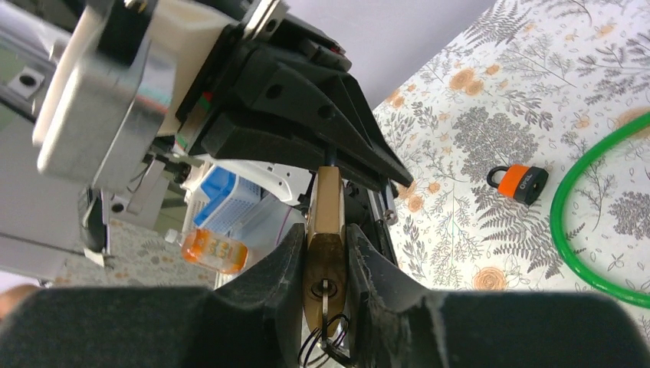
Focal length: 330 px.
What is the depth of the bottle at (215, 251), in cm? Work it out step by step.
Real size: about 20.4 cm
Endpoints: (165, 235), (245, 261)
Apparent size = sqrt((245 - 165)^2 + (261 - 235)^2) = 84 px
Depth = focal length * real size / apparent size = 330 * 20.4 / 84 = 80.1 cm
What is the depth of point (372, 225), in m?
0.577
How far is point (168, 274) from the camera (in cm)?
217.6
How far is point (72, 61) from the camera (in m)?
0.085
